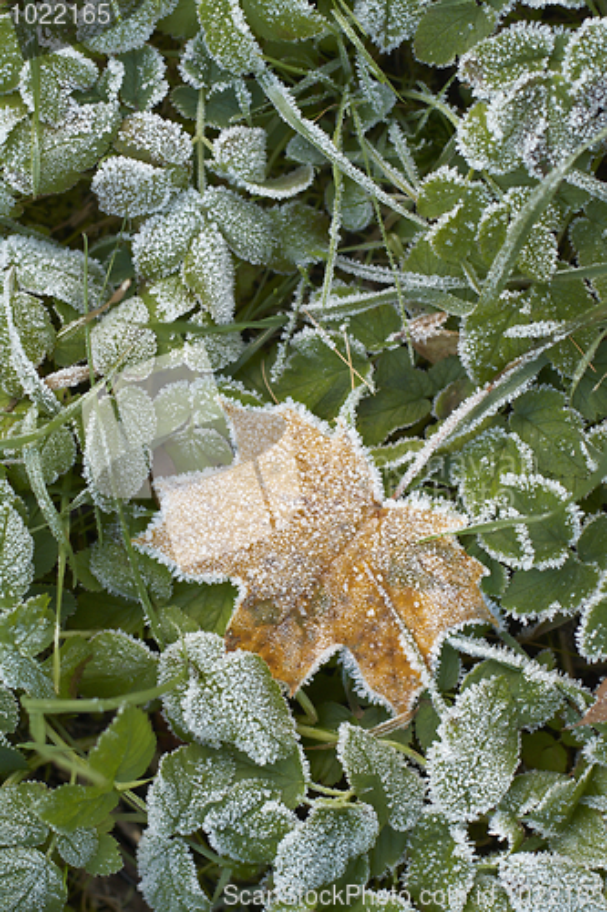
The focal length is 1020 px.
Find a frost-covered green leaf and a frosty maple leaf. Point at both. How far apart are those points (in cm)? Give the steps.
Frost-covered green leaf: at (474, 752), depth ≈ 24.2 cm
Frosty maple leaf: at (319, 553), depth ≈ 24.8 cm
Gap across the image ≈ 6.0 cm
Depth gap = 24.8 - 24.2 = 0.6 cm
Distance = sqrt(gap across the image^2 + depth gap^2) = sqrt(6.0^2 + 0.6^2) = 6.0 cm
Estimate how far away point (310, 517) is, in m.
0.247
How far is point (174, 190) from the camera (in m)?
0.252
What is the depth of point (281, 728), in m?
0.242
